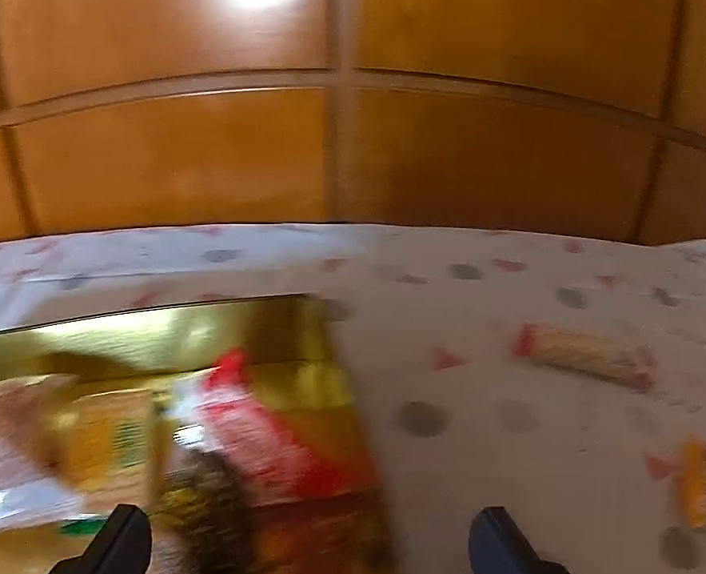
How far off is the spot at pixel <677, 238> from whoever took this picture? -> 56.3 centimetres
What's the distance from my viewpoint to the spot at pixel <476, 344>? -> 35.5 centimetres
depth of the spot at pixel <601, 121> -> 48.8 centimetres
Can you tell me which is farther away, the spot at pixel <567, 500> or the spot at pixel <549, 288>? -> the spot at pixel <549, 288>
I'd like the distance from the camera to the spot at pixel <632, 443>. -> 27.9 centimetres
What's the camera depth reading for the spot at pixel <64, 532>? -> 17.8 centimetres
